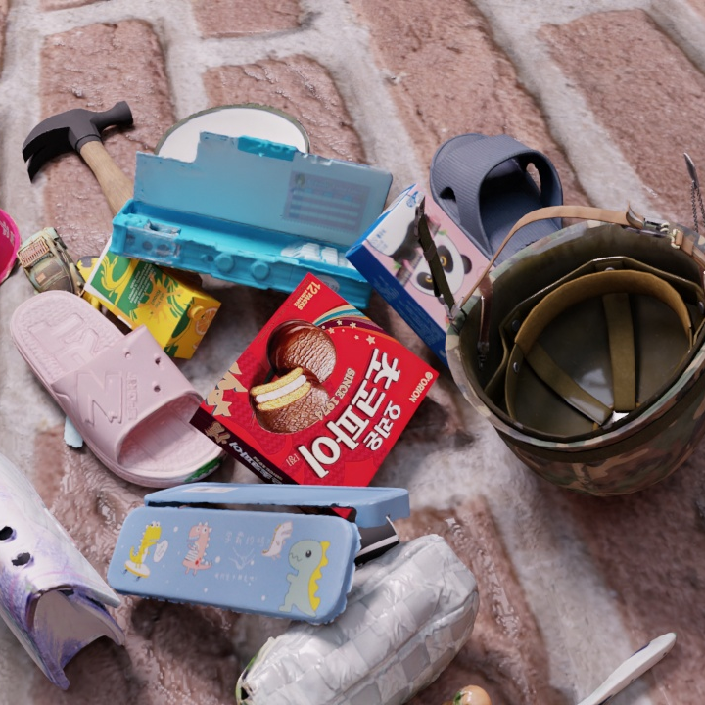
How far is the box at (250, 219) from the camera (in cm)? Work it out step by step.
Opposite edges: (110, 235), (370, 287)
Physical size across the line of sight ≈ 22.8 cm
Size in the image = √((370 − 110)² + (287 − 235)²) = 265 px
Focal length ≈ 900 px
Distance = focal length × physical size / size in the image = 900 × 22.8 / 265 = 77.4 cm
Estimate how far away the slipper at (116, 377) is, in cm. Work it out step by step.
Opposite edges: (41, 292), (195, 480)
Physical size across the line of sight ≈ 20.0 cm
Size in the image = √((195 − 41)² + (480 − 292)²) = 243 px
Distance = focal length × physical size / size in the image = 900 × 20.0 / 243 = 74.1 cm
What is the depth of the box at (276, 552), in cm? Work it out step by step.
Opposite edges: (117, 537), (392, 546)
Physical size across the line of sight ≈ 18.3 cm
Size in the image = √((392 − 117)² + (546 − 537)²) = 275 px
Distance = focal length × physical size / size in the image = 900 × 18.3 / 275 = 59.9 cm
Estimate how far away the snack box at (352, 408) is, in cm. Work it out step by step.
Opposite edges: (378, 326), (260, 478)
Physical size across the line of sight ≈ 14.9 cm
Size in the image = √((378 − 260)² + (478 − 326)²) = 192 px
Distance = focal length × physical size / size in the image = 900 × 14.9 / 192 = 69.8 cm
